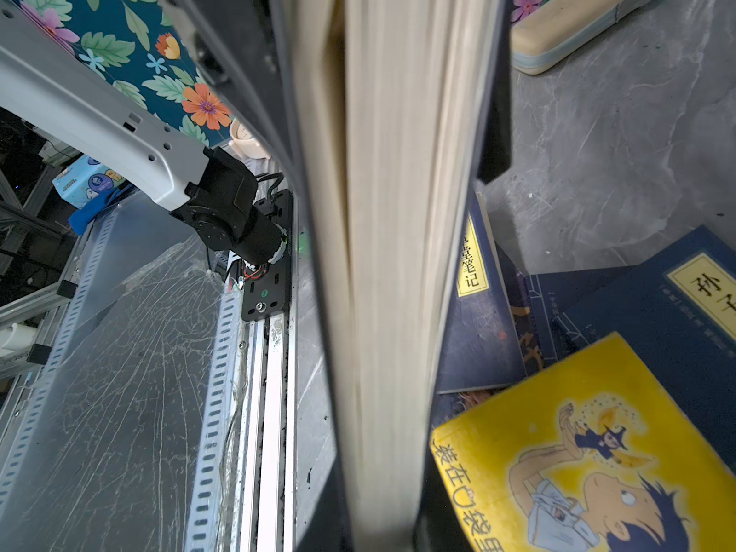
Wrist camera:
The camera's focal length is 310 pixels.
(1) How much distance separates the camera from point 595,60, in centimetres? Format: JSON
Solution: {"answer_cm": 37.6}
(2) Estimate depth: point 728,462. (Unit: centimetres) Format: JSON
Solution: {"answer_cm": 18.7}
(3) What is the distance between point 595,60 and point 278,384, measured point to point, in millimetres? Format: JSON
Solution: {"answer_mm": 545}
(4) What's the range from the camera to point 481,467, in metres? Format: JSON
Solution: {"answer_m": 0.234}
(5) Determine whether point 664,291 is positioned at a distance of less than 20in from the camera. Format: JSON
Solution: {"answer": true}
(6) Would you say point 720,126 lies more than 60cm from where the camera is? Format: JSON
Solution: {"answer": false}
